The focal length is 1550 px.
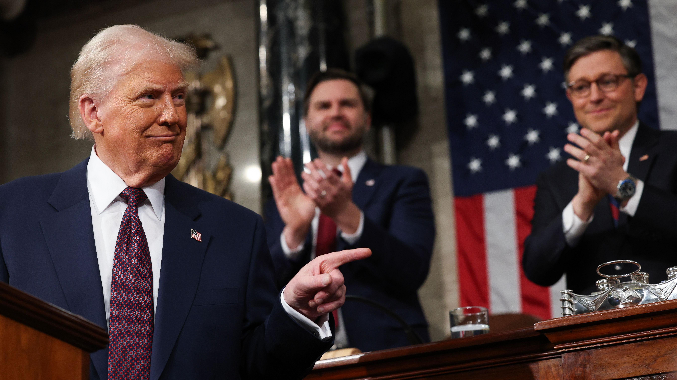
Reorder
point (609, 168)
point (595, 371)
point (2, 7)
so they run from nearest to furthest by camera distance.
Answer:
point (595, 371) < point (609, 168) < point (2, 7)

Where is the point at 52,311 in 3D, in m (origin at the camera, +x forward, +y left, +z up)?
(2.75, 0.51, -0.22)

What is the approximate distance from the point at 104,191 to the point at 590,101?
269 cm

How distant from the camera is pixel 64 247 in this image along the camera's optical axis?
3859 millimetres

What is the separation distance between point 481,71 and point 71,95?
23.8ft

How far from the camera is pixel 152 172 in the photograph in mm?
4230

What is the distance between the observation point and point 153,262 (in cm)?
405

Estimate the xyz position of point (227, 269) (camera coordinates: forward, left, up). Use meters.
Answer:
(4.15, 0.30, -0.21)

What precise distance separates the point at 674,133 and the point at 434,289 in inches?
217

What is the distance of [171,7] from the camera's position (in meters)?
14.4

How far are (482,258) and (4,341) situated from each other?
8.55 m

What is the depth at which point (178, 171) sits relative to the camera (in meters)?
13.3

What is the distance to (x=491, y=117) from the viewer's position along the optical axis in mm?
11312

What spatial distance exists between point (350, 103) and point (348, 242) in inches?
55.6

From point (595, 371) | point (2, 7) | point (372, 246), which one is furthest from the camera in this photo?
point (2, 7)

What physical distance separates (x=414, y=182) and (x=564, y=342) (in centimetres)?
379

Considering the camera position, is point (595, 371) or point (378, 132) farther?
point (378, 132)

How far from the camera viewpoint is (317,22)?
11156 millimetres

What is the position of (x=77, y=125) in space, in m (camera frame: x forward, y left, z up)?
(4.60, 0.77, 0.19)

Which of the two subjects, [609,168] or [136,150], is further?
[609,168]

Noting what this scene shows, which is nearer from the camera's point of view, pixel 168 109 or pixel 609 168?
pixel 168 109

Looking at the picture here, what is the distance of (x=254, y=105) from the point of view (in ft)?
43.7

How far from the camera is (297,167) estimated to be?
1070cm
